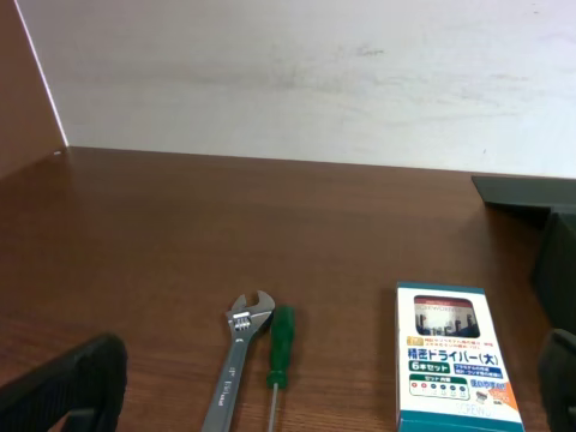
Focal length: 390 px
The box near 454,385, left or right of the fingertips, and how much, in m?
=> 0.073 to the right
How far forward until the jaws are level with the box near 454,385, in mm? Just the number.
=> 111
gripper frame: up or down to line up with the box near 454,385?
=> down
